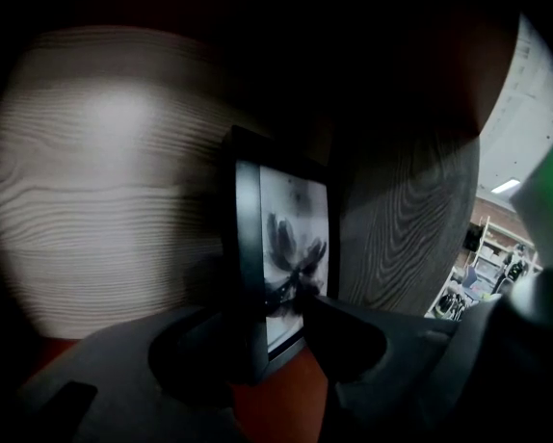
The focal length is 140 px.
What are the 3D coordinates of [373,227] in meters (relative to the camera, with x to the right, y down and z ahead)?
(0.084, 0.005, 0.114)

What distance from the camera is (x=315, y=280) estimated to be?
10.9cm

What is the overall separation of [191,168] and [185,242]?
0.044m

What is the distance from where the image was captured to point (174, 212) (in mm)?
71

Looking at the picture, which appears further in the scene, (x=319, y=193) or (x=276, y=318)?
(x=319, y=193)

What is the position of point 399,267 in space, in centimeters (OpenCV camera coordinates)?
(10.1, 3.6, 9.6)

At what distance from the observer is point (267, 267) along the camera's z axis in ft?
0.263

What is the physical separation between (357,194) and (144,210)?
0.158m

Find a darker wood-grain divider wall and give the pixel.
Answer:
(409, 225)

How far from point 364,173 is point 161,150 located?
15.0 centimetres

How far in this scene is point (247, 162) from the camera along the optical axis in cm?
6.8

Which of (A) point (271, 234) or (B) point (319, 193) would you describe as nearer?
(A) point (271, 234)

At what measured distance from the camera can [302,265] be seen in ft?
0.328

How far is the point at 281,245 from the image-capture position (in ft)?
0.291

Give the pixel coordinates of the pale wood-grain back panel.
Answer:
(106,195)

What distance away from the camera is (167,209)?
6.8 centimetres

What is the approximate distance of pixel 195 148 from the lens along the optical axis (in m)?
0.071

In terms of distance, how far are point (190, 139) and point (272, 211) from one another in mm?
62

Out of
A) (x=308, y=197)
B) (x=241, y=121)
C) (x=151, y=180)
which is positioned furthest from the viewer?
(x=308, y=197)
